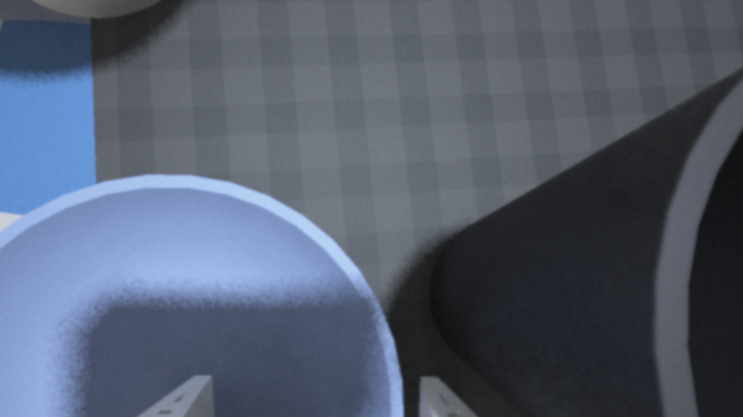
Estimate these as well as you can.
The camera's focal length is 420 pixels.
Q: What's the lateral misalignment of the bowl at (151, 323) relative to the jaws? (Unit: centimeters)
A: left 4.5cm
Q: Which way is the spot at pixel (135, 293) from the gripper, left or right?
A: left
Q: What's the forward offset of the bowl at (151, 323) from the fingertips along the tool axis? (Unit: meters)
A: 0.009m
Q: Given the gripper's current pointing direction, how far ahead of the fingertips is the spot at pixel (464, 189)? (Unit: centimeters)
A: 3.6cm
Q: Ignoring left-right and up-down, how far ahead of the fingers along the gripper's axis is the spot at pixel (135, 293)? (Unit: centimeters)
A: 1.0cm
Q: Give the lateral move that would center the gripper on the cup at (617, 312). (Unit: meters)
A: right 0.035m
